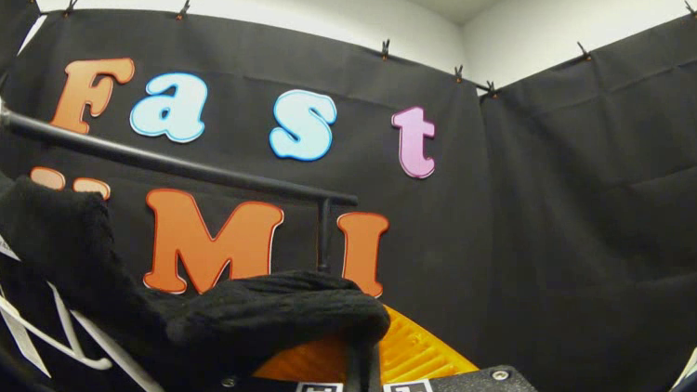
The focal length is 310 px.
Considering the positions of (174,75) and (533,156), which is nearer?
(174,75)

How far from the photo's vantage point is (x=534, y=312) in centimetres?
86.5

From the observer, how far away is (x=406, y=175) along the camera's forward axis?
97.9cm

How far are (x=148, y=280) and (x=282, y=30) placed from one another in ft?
3.510

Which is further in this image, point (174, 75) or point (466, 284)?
point (466, 284)

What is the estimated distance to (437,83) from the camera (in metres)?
1.145

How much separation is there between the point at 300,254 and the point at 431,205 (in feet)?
1.561

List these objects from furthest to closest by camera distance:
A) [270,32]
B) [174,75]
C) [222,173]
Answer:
[270,32] > [174,75] > [222,173]

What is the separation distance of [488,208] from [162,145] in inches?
45.85

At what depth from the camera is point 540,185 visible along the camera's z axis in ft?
3.222

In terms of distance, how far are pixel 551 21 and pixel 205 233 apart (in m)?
2.119

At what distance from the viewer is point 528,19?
52.72 inches

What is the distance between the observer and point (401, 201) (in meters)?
0.950

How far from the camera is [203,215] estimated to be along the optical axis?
73.0 cm

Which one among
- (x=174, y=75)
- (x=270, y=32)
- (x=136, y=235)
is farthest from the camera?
(x=270, y=32)

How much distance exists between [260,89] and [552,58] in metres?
1.540

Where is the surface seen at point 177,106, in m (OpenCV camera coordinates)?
(-0.528, -0.295, 0.762)

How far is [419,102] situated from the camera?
3.532 ft

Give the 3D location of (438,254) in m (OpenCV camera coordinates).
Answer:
(0.299, 0.232, 0.954)

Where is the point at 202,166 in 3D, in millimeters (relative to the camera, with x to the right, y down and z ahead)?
(-148, -30, 272)

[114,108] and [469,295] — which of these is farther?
[469,295]

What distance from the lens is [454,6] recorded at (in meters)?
1.756

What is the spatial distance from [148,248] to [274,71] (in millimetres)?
747
